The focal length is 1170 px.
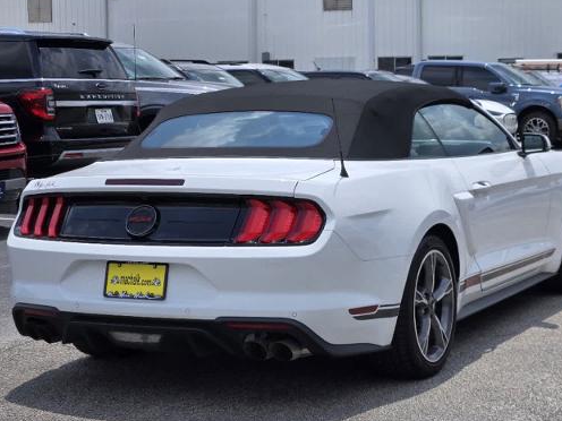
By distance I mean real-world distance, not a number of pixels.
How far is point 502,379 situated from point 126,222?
1978 millimetres

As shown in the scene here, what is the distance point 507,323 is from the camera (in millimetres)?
7097

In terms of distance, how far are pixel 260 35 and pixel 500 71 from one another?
23.8 meters

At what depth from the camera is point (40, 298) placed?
5.50 meters

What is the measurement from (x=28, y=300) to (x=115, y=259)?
0.58 metres

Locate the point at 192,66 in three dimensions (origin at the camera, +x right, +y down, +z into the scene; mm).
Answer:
(-1578, -2565, 20869)

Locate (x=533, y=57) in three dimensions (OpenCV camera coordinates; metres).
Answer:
(9.51, -5.79, 44.07)

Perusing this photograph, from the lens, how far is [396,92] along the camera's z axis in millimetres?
6247

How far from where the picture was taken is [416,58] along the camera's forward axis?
45.0 m

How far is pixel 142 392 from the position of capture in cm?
565

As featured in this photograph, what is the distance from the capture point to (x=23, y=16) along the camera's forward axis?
168ft

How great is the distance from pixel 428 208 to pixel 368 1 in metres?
28.8

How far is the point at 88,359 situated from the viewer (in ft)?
20.9

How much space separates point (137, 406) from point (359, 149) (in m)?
1.62

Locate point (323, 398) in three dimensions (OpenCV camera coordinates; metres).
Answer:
(0.20, 0.88, 5.44)

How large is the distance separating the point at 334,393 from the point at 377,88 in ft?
5.59

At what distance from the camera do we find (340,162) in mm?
5522

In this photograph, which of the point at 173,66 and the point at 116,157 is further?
the point at 173,66

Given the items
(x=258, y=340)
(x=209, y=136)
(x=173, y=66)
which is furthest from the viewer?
(x=173, y=66)

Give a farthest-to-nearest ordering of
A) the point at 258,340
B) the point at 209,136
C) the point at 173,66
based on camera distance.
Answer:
the point at 173,66
the point at 209,136
the point at 258,340

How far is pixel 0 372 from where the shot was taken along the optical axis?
20.0ft

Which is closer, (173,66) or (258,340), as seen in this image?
(258,340)

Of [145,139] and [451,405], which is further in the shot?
[145,139]
